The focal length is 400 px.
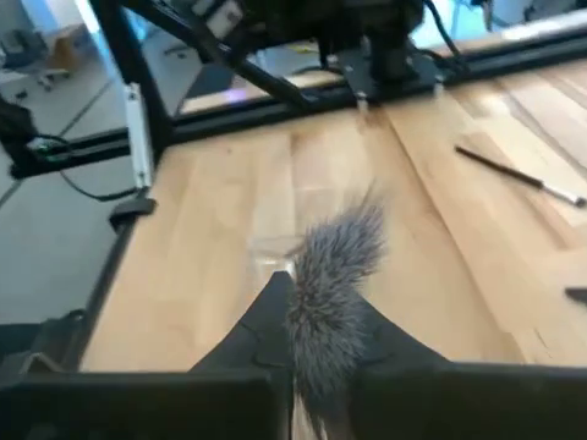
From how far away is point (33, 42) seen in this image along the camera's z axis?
3661 millimetres

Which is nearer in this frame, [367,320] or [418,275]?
[367,320]

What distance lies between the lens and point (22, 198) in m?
2.388

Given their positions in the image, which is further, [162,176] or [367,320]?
[162,176]

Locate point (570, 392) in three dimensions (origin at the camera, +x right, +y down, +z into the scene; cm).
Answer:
(2.5, 1.6, 3.8)

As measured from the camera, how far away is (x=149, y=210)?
476 millimetres

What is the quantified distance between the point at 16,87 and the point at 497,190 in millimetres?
4640

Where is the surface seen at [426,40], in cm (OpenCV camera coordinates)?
(20.8, -28.3, 64.4)

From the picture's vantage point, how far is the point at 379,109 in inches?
22.51

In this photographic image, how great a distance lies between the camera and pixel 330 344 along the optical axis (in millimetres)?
77

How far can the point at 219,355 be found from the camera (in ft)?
0.205

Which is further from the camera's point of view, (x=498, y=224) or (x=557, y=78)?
(x=557, y=78)

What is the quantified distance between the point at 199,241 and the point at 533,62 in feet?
1.693

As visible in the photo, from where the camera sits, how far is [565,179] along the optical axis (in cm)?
39.6

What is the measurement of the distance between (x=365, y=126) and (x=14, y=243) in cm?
217.6

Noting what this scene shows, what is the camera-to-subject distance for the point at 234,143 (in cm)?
57.7

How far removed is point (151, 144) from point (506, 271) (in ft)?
1.606

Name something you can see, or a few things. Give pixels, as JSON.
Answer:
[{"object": "grey tuft", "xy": [336, 275]}]
